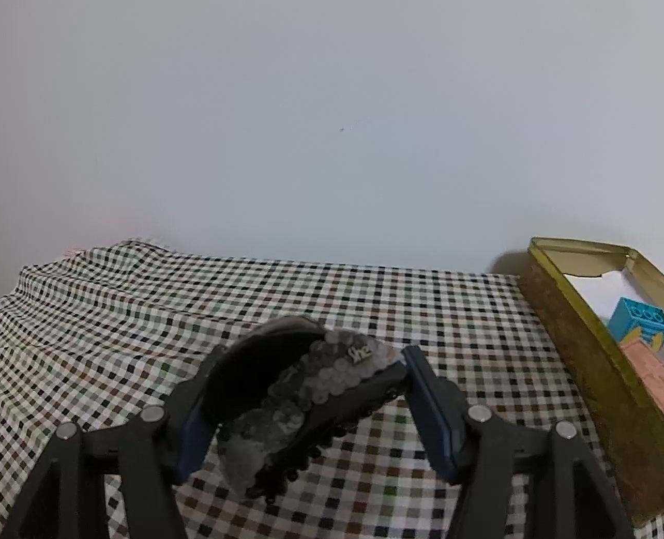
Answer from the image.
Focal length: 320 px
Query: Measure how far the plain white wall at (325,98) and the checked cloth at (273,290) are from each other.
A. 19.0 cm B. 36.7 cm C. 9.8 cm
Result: A. 19.0 cm
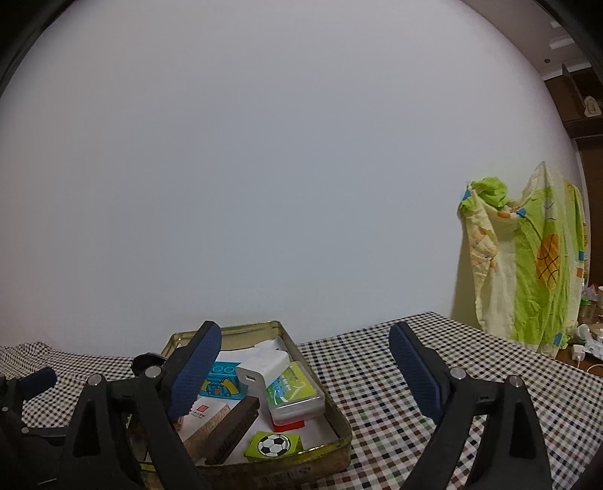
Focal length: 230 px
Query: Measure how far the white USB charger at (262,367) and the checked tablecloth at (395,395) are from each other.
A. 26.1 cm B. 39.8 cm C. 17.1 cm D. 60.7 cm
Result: C. 17.1 cm
